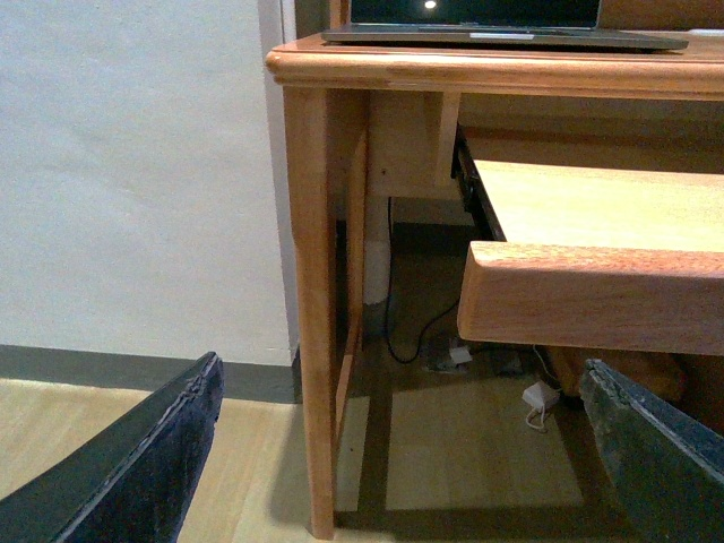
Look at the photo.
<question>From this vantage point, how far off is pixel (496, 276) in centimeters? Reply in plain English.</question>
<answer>Seen from the camera, pixel (496, 276) lies at a depth of 21 cm.</answer>
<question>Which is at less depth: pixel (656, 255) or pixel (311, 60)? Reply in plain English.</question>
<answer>Looking at pixel (656, 255) and pixel (311, 60), the camera sits closer to pixel (656, 255).</answer>
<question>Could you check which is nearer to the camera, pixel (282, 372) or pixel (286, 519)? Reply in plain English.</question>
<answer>Of pixel (282, 372) and pixel (286, 519), the shallower in depth is pixel (286, 519).</answer>
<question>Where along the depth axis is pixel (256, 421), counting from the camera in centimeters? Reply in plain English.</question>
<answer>The camera depth at pixel (256, 421) is 93 cm.</answer>
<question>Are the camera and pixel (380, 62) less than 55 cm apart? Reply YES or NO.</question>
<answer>YES</answer>
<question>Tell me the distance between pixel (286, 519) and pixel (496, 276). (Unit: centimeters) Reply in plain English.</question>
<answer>Pixel (286, 519) and pixel (496, 276) sit about 71 cm from each other.</answer>
